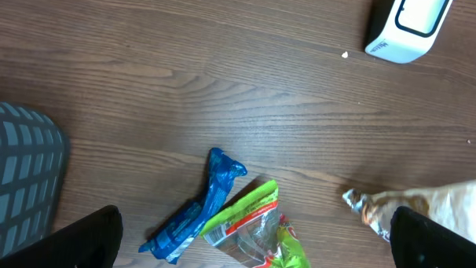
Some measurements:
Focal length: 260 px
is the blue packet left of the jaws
yes
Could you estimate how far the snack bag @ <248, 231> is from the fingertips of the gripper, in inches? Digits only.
10.6
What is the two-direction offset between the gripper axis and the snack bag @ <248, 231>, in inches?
left: 0.3, then down: 8.0
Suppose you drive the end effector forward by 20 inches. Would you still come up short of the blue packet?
no
